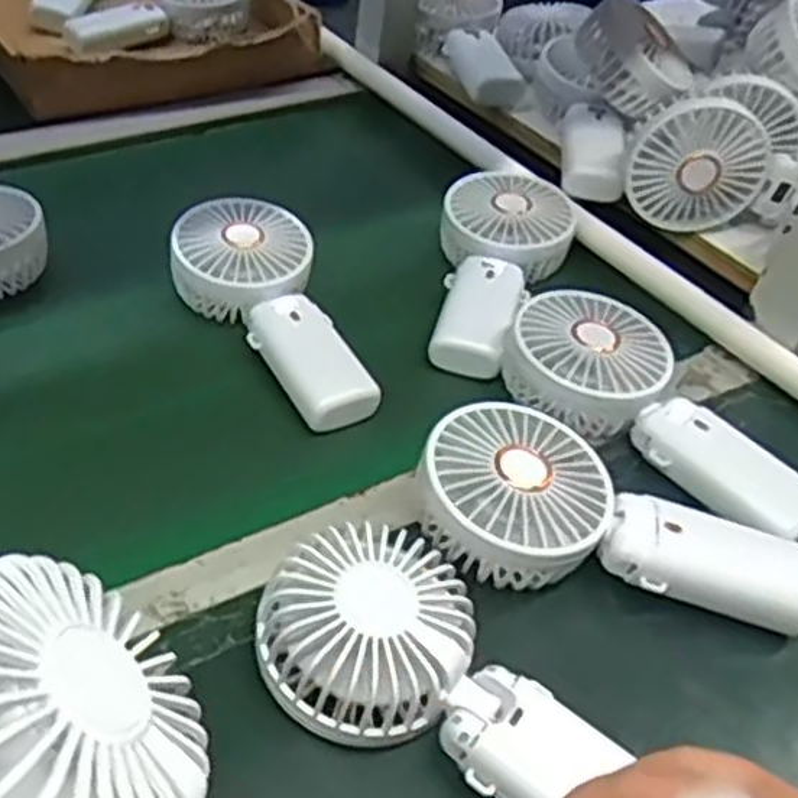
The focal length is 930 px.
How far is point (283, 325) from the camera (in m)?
0.536
